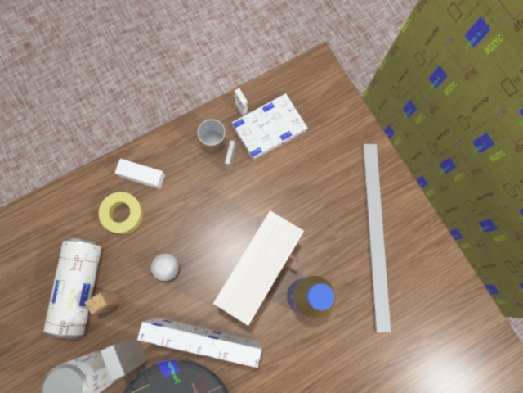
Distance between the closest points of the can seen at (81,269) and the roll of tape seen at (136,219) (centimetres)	2 cm
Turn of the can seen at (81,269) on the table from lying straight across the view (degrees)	83°
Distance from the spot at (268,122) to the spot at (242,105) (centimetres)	5 cm
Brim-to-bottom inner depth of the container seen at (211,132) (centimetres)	4 cm
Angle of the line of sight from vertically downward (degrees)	12°
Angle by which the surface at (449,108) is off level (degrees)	90°
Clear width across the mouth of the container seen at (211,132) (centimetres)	4 cm
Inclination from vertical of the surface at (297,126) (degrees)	89°
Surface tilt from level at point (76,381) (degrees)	0°
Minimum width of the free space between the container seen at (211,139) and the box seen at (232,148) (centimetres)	1 cm
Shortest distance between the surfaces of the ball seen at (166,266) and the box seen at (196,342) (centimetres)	5 cm
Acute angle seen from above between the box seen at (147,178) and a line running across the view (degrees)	17°
